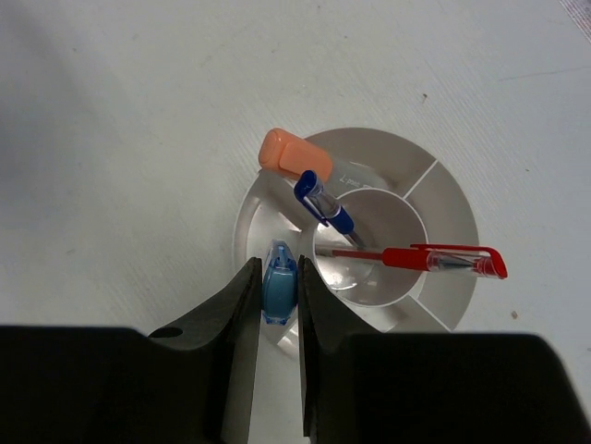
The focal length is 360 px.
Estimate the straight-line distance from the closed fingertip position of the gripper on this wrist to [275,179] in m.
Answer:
0.081

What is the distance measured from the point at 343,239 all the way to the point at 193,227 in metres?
0.133

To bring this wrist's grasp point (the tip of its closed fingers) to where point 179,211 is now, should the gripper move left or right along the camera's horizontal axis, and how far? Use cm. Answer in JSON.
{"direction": "left", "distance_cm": 9.0}

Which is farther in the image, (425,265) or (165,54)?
(165,54)

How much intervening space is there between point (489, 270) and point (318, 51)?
252 millimetres

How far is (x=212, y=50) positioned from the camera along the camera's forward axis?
0.315m

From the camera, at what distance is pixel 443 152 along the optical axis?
0.320 metres

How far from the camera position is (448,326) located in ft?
0.703

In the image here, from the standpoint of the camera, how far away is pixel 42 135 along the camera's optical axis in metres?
0.298

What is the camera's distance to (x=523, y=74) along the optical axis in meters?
0.333

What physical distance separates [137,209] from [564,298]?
14.82 inches

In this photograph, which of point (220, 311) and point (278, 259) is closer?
point (220, 311)

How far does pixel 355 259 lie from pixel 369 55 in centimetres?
20.4

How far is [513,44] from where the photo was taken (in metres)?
0.335

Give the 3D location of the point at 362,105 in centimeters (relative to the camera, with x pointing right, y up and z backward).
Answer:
(5.9, 10.7, -31.9)

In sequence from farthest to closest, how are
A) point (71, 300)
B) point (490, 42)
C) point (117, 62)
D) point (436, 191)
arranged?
point (490, 42), point (117, 62), point (71, 300), point (436, 191)

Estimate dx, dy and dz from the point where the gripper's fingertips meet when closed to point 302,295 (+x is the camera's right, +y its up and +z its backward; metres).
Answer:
(0.008, -0.003, 0.044)

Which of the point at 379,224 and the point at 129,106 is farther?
the point at 129,106

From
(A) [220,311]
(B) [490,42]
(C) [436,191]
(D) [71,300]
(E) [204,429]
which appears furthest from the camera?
(B) [490,42]

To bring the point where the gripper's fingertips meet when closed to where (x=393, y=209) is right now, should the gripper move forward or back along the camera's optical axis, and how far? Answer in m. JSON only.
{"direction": "forward", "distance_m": 0.047}

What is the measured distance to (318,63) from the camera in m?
0.320

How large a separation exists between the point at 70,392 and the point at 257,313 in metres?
0.087

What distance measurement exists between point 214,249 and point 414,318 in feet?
0.535

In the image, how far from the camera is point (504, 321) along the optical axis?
0.309 metres

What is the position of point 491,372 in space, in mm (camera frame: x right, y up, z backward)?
(17, -13, -32)

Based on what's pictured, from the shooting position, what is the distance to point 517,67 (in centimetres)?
33.3

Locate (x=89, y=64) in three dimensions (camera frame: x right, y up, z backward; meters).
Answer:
(-0.177, 0.140, -0.307)
